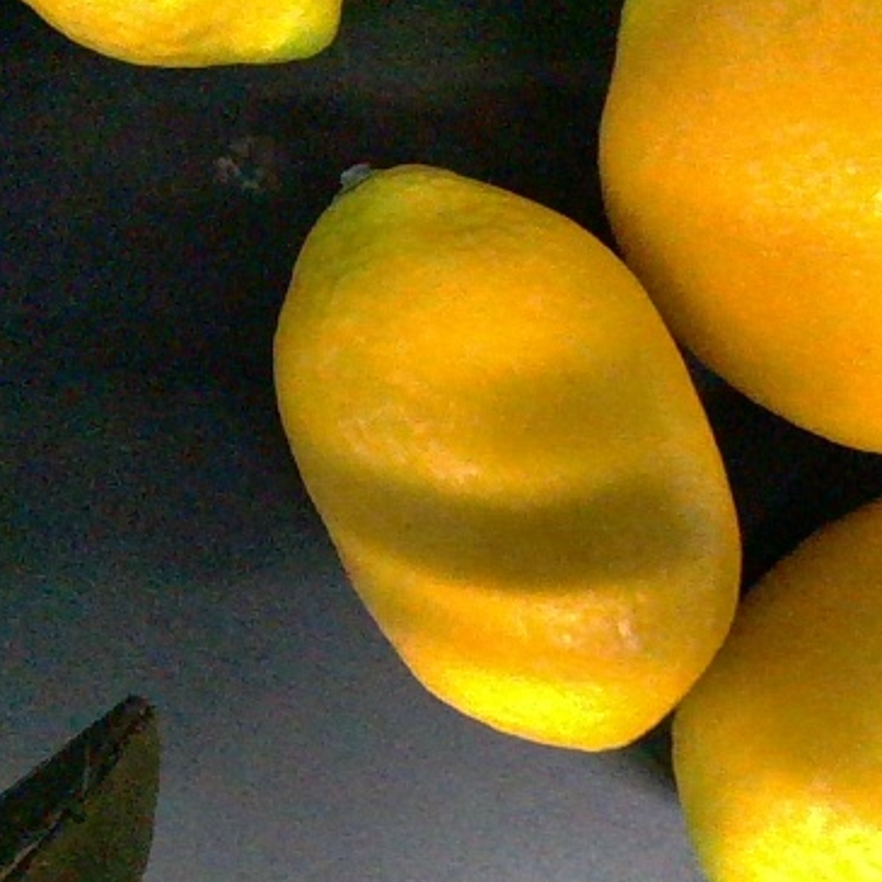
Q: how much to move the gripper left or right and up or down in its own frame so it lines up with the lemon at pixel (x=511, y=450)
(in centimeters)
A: left by 0.4cm and up by 2.1cm
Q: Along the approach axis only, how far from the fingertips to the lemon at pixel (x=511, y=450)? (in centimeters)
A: approx. 2.6cm
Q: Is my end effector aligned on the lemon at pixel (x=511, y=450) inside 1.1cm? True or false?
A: false
